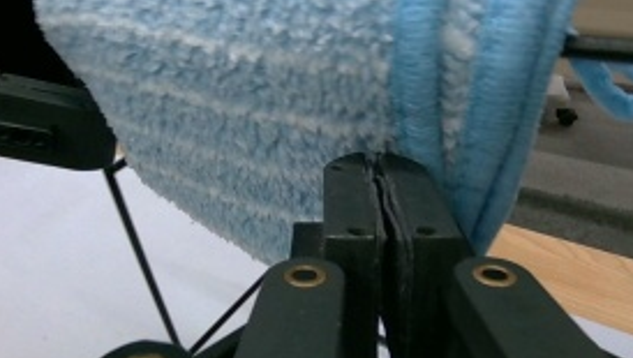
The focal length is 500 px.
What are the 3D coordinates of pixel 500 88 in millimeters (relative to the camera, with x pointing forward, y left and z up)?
(100, -37, 18)

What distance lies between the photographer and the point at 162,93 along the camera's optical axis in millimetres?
135

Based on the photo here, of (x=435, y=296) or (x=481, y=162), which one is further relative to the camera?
(x=481, y=162)

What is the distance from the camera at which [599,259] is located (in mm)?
413

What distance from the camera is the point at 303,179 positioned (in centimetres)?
11.7

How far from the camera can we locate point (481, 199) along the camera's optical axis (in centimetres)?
10.7

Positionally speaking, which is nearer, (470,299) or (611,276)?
(470,299)

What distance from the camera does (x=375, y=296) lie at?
0.075m

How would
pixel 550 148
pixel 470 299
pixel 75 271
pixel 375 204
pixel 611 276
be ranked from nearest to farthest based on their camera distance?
pixel 470 299
pixel 375 204
pixel 611 276
pixel 75 271
pixel 550 148

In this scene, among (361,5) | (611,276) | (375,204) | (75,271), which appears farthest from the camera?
(75,271)

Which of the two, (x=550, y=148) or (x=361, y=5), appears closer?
(x=361, y=5)

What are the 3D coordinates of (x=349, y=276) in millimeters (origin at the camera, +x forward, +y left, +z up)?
(74, -5, -14)

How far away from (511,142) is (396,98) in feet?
0.088

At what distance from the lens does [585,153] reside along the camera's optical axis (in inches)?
60.26

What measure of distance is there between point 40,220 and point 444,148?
1.695 ft

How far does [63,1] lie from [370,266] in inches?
4.58

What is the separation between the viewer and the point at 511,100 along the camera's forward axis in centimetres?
10.0

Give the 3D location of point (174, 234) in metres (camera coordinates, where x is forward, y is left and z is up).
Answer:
(0.476, 0.133, -0.052)

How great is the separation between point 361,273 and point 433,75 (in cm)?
4.9

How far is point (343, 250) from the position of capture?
74mm

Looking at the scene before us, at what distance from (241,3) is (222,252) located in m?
0.354

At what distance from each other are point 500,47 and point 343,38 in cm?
3.2

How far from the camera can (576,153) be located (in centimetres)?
153.6
